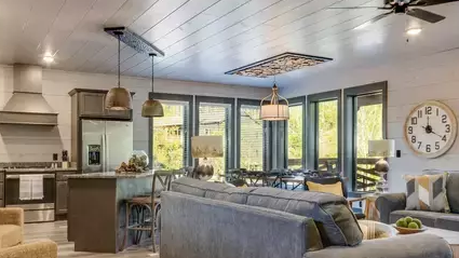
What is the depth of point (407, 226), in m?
3.422
